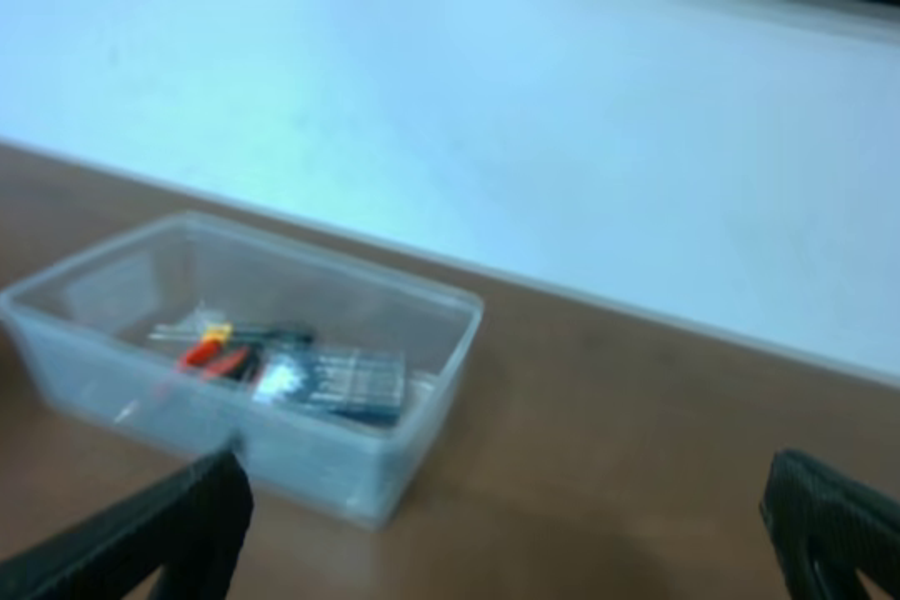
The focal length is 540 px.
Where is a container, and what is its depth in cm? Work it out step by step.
Position in the image: (79, 314)
Endpoints: (184, 453), (267, 233)
Span in the image = √((267 - 184)² + (453 - 233)²) = 235 px
Actual span ≈ 20.3 cm
Depth = focal length · actual span / span in the image = 540 · 20.3 / 235 = 46.6 cm
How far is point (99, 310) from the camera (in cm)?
43.9
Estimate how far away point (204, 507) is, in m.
0.080
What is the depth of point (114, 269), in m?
0.442
